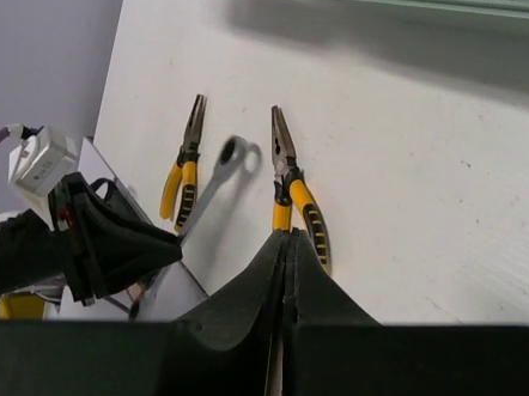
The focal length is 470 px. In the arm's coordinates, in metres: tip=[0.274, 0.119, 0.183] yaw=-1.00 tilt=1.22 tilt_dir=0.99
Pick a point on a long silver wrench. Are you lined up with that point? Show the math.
Long silver wrench: pixel (229, 160)
Where the gripper would land, going straight down: (527, 245)
Gap right in the picture ≈ -0.312 m
Gap up in the picture ≈ 0.092 m
Picture right, in the arm's axes = (cos(yaw), sin(yaw)) = (cos(-1.00), sin(-1.00)) = (0.540, -0.841)
Picture up, in the arm's axes = (-sin(yaw), cos(yaw)) = (0.841, 0.540)
Move = gap right × picture right + gap up × picture up = -0.312 × (0.540, -0.841) + 0.092 × (0.841, 0.540) = (-0.091, 0.312) m
Goal = tip + move = (0.274, 0.119) + (-0.091, 0.312) = (0.183, 0.431) m
Length of the move = √((-0.091)² + 0.312²) = 0.325 m
Lined up (within 0.02 m)? 0.325 ≥ 0.02, so no
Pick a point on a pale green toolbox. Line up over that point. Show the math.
Pale green toolbox: pixel (431, 6)
Where the gripper would land, going straight down: (527, 245)
Gap right in the picture ≈ 0.014 m (measured in the arm's xy plane; from this camera angle, the point appears left of the landing spot)
Gap up in the picture ≈ 0.097 m
Picture right, in the arm's axes = (cos(yaw), sin(yaw)) = (cos(-1.00), sin(-1.00)) = (0.540, -0.841)
Picture up, in the arm's axes = (-sin(yaw), cos(yaw)) = (0.841, 0.540)
Move = gap right × picture right + gap up × picture up = 0.014 × (0.540, -0.841) + 0.097 × (0.841, 0.540) = (0.089, 0.041) m
Goal = tip + move = (0.274, 0.119) + (0.089, 0.041) = (0.363, 0.160) m
Length of the move = √(0.089² + 0.041²) = 0.098 m
Already lined up (within 0.02 m)? 0.098 ≥ 0.02, so no
